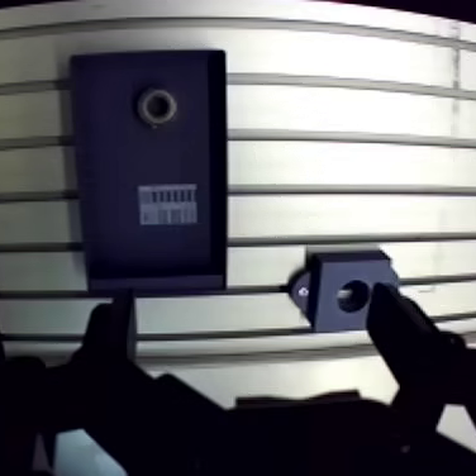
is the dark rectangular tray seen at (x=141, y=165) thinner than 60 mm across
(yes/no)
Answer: no
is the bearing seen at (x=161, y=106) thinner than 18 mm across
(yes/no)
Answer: no
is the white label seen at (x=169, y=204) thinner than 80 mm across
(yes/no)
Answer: yes
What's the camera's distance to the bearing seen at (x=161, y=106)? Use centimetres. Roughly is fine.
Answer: About 40 cm.
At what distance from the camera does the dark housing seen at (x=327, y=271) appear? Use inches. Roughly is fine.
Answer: Roughly 17 in from the viewpoint.
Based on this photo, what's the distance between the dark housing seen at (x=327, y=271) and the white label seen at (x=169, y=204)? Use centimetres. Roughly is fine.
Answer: Roughly 16 cm.
